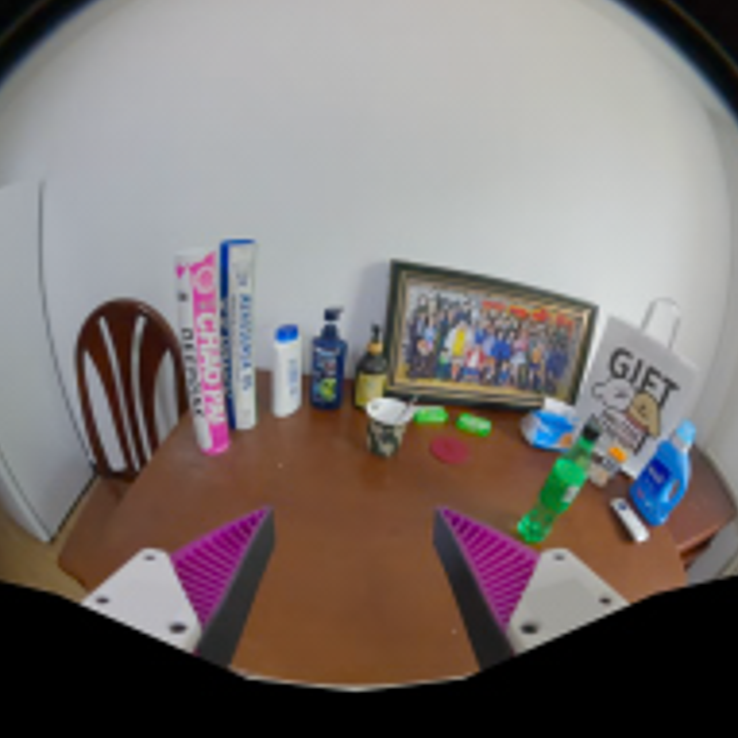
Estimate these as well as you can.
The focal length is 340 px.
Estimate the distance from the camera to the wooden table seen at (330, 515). 53.1 cm.
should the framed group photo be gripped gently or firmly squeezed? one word Gently
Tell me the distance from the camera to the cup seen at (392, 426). 64.3 cm.
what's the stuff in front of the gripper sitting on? It's all on a brown wooden table against a plain white wall.
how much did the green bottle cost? Can't tell from the photo
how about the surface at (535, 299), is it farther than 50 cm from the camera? Yes.
